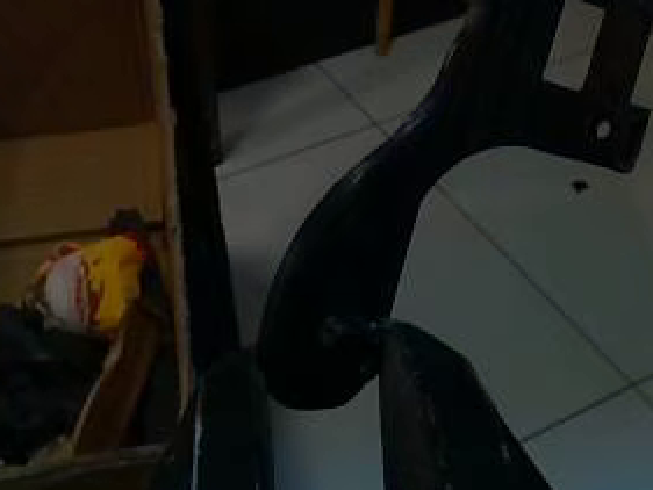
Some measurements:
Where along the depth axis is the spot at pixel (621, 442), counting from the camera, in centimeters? 105.6 cm
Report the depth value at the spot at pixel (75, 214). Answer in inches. 27.7 in
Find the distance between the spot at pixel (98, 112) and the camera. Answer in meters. 0.769 m
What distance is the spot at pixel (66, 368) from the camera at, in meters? 0.543 m
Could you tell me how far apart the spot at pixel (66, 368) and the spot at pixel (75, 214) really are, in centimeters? 19.1 cm
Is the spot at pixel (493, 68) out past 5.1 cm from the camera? Yep
